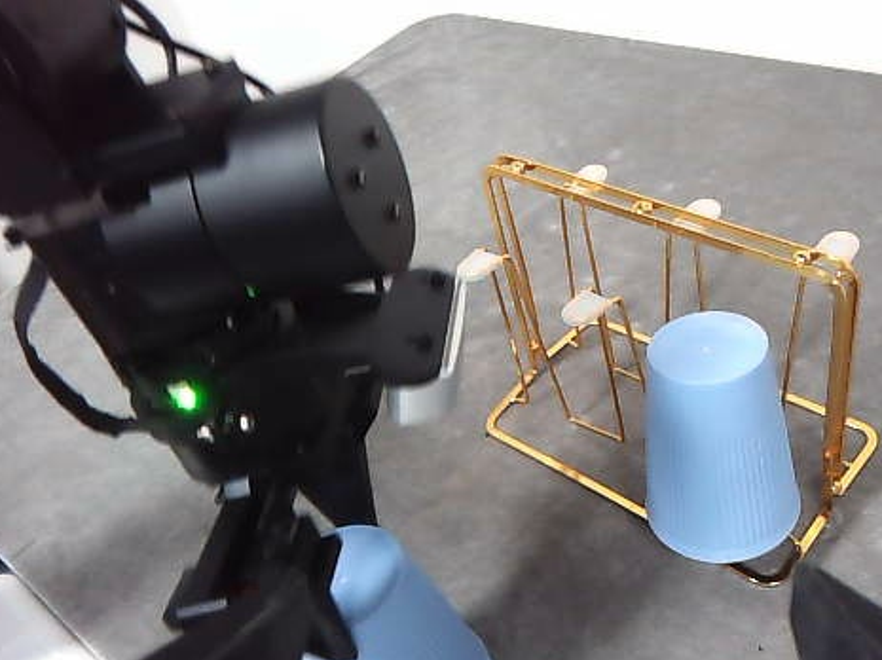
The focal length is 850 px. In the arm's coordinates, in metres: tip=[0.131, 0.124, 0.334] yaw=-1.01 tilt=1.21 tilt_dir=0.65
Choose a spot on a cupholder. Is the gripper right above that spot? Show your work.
Cupholder: at (552, 184)
Going straight down, the gripper lands: below the picture
Gap right in the picture ≈ -0.029 m
Gap up in the picture ≈ 0.347 m
Picture right, in the arm's axes = (cos(yaw), sin(yaw)) = (cos(-1.01), sin(-1.01)) = (0.532, -0.847)
Picture up, in the arm's axes = (-sin(yaw), cos(yaw)) = (0.847, 0.532)
Move = gap right · picture right + gap up · picture up = -0.029 · (0.532, -0.847) + 0.347 · (0.847, 0.532) = (0.278, 0.209) m
New position = tip + move = (0.131, 0.124) + (0.278, 0.209) = (0.409, 0.333) m
Distance to move = √(0.278² + 0.209²) = 0.348 m
Lined up (within 0.02 m)? 0.348 ≥ 0.02, so no
